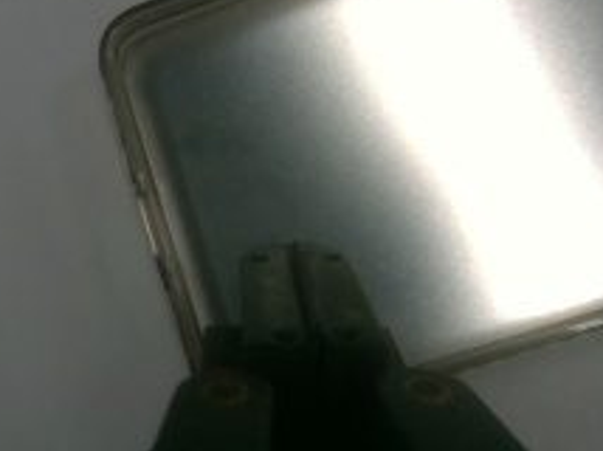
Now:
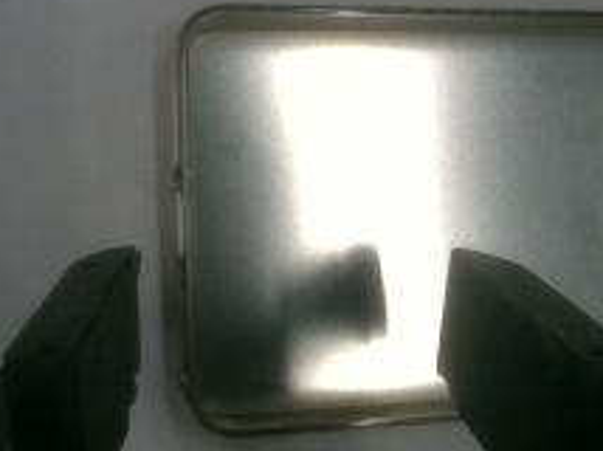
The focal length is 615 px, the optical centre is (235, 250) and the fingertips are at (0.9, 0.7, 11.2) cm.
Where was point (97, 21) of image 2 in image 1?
[32, 86]
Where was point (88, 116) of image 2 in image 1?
[54, 175]
